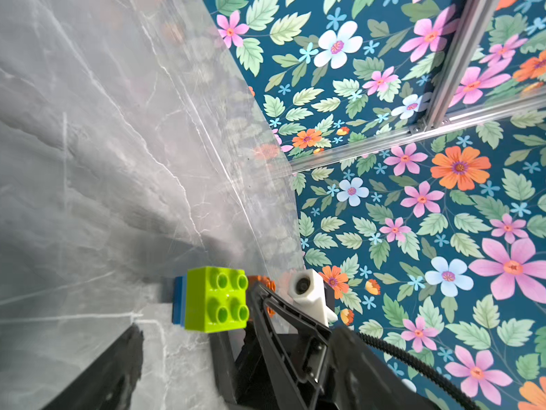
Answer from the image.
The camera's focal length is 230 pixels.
Q: Depth reading at point x=356, y=21?
A: About 42.9 cm.
Q: Depth reading at point x=445, y=349?
A: About 60.3 cm.
Q: Depth reading at point x=90, y=232?
A: About 11.3 cm.
Q: Depth reading at point x=384, y=114?
A: About 67.1 cm.
